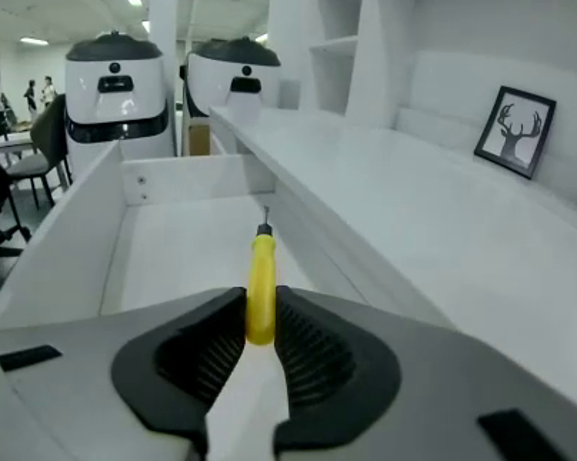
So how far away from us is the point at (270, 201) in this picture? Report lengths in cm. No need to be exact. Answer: 42 cm
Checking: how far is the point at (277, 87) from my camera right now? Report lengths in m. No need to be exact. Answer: 1.08 m
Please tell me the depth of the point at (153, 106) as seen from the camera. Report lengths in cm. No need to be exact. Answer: 85 cm
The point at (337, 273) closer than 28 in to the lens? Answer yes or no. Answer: yes
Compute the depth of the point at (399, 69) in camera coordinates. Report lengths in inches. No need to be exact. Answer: 22 in
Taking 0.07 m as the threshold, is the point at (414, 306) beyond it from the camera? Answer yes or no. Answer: yes
